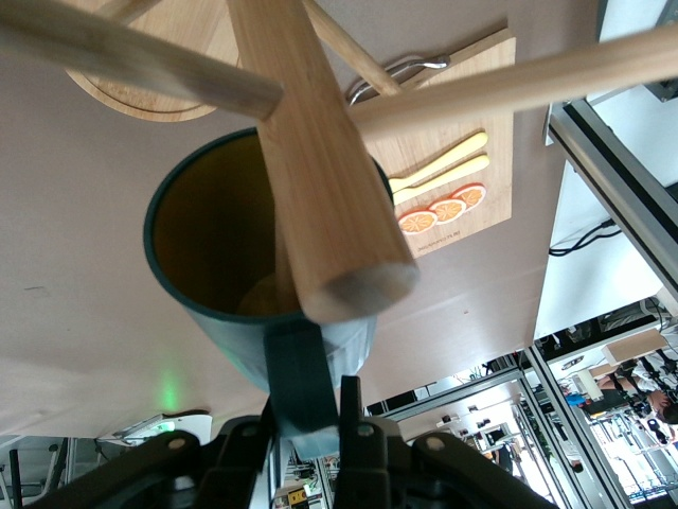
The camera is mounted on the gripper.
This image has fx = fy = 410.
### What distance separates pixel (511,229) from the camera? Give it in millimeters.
It's about 704 millimeters away.

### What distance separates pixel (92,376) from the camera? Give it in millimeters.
It's about 739 millimeters away.

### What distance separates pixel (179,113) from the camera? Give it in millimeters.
It's about 346 millimeters away.

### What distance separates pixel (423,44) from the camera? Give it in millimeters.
It's about 364 millimeters away.

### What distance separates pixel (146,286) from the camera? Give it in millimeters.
It's about 556 millimeters away.

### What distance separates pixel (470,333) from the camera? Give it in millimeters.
It's about 1171 millimeters away.

